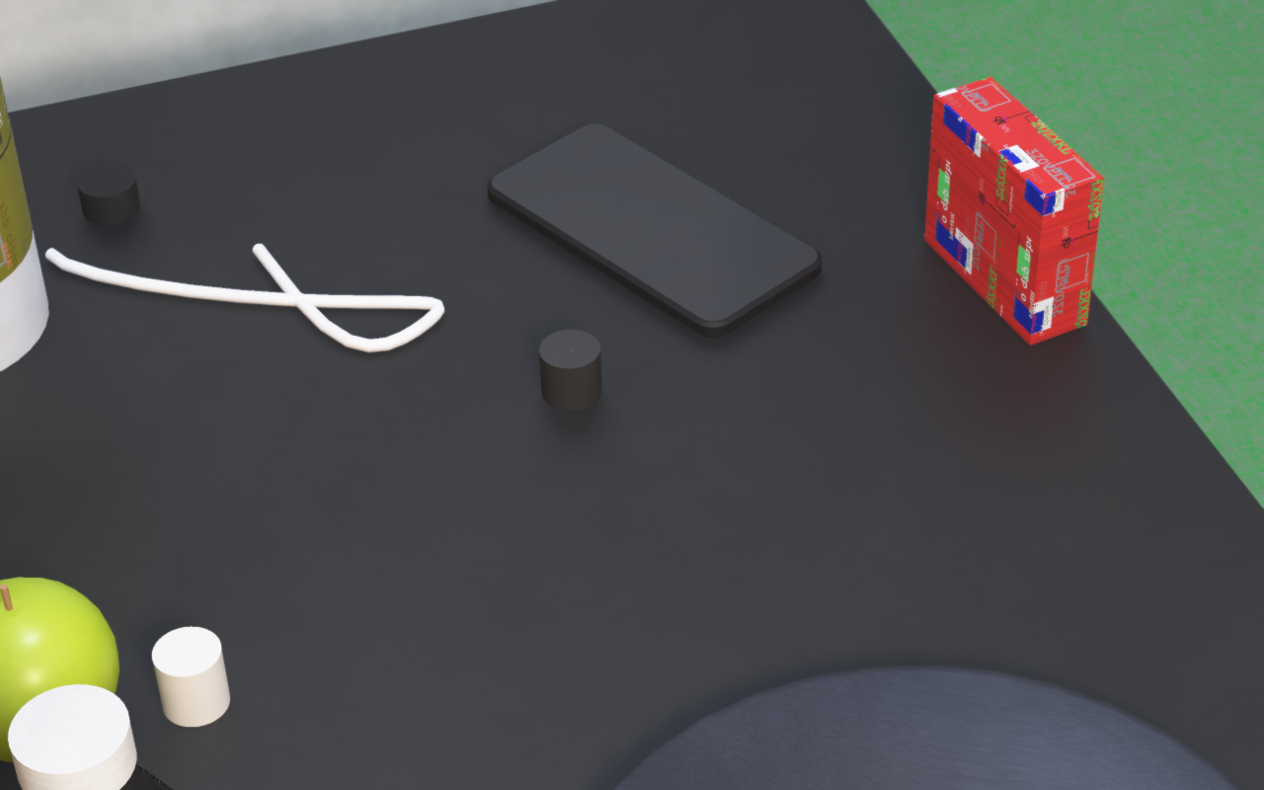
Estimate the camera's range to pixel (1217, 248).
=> Approximately 254.6 cm
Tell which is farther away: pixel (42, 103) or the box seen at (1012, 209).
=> Pixel (42, 103)
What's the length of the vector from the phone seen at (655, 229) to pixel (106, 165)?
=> Approximately 24.2 cm
